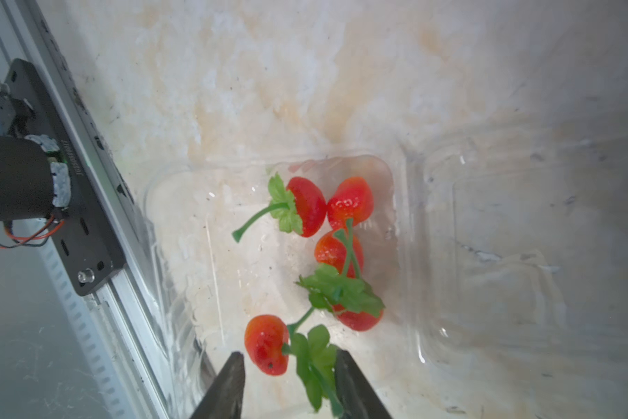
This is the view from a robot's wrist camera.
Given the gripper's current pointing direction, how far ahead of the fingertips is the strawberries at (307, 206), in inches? 1.6 inches.
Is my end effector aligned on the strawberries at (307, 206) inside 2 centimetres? No.
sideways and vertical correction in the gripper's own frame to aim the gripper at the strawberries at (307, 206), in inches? Right by 0.3 inches, then up by 1.7 inches.
